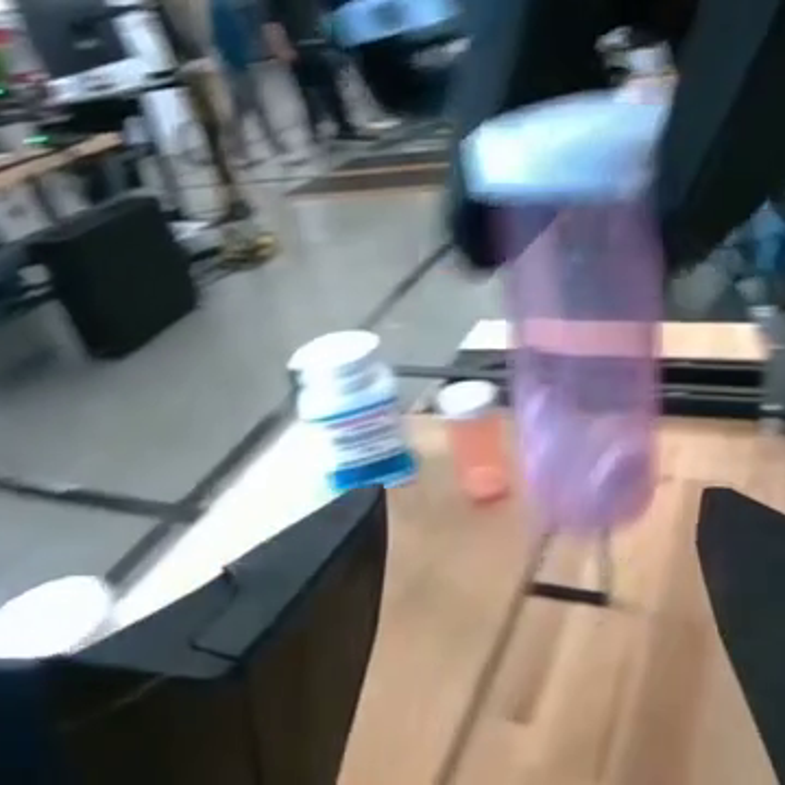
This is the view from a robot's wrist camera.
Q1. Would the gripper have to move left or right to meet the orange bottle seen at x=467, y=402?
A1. I'd say left.

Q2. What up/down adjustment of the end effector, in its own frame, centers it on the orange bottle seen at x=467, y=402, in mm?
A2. Go 66 millimetres down.

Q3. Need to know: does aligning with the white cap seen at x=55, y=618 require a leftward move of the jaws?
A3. Yep

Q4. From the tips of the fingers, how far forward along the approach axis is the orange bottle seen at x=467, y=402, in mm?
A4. About 234 millimetres along the axis.

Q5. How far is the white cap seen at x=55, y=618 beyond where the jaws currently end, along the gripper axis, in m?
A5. 0.095 metres along the approach axis.

